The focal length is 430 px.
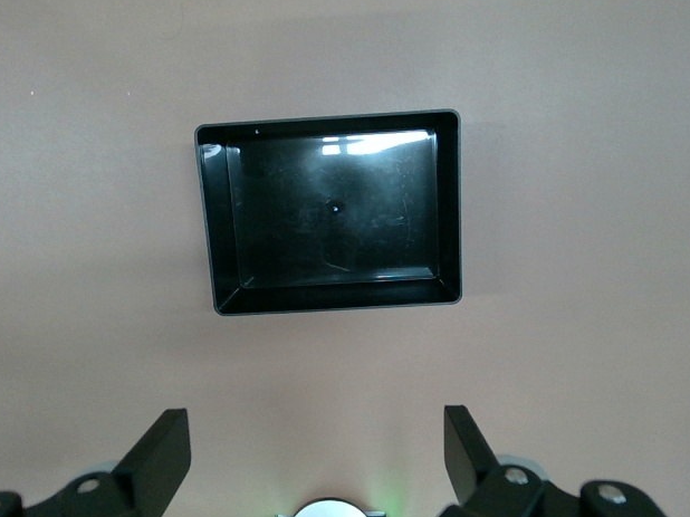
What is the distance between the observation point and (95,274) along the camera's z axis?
65.6 centimetres

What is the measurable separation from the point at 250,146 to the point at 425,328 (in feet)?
1.23

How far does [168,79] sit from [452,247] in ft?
1.51

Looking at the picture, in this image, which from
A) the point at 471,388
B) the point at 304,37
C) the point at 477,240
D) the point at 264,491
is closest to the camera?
the point at 304,37

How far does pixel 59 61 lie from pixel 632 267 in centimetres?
87.8

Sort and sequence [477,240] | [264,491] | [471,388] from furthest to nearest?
[264,491], [471,388], [477,240]

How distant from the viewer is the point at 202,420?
2.305ft

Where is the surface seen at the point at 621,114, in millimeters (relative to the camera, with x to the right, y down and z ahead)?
(387, -202, 598)

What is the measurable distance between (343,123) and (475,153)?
0.636 ft

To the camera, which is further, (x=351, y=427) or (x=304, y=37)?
(x=351, y=427)

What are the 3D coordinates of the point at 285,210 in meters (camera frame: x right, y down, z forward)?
(-0.087, -0.070, 0.628)

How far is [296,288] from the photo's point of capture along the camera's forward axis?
2.107 ft

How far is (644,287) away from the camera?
64.4 centimetres

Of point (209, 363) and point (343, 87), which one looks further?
point (209, 363)

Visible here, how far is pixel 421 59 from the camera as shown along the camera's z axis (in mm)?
589

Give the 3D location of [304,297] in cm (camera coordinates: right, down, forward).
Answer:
(-5.8, 5.5, 61.3)

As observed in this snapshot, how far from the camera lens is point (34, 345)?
68.2 centimetres

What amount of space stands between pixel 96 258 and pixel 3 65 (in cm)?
29.4

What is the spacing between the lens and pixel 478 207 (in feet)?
2.06

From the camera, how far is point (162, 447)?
127mm

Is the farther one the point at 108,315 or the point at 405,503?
the point at 405,503

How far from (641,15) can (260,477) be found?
890mm

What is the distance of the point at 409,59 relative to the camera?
59.0 centimetres
